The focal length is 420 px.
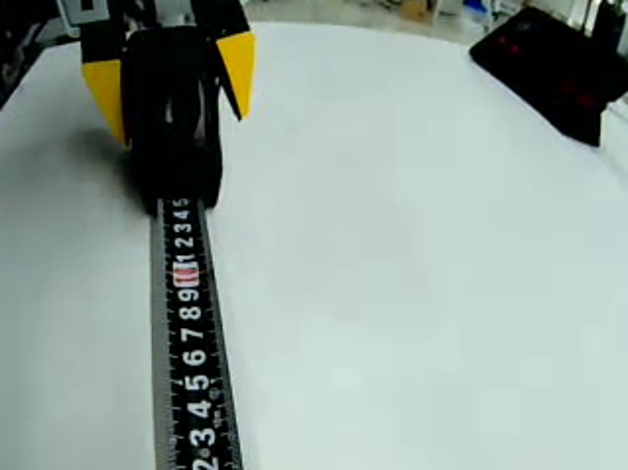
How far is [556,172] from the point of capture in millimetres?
337

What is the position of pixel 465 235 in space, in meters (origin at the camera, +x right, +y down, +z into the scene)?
(0.092, -0.002, 0.239)

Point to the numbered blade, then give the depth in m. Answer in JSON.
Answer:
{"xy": [191, 343], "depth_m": 0.145}

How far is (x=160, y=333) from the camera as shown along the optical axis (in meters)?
0.15

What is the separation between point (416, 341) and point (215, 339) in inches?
3.50

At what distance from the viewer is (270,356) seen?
160 millimetres

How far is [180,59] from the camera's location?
0.18 metres

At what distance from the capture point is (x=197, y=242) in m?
0.18

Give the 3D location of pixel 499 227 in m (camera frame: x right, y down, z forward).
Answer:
(0.121, -0.008, 0.253)

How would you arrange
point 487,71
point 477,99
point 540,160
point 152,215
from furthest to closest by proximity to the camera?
1. point 487,71
2. point 477,99
3. point 540,160
4. point 152,215

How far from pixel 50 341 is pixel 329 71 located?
1.126 ft

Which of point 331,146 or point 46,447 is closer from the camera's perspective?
point 46,447

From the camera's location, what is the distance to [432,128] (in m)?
0.33

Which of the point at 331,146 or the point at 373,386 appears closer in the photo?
the point at 373,386

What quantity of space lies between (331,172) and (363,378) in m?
0.14

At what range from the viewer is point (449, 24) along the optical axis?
3675 mm

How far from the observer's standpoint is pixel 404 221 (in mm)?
237

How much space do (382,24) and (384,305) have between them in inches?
140.42
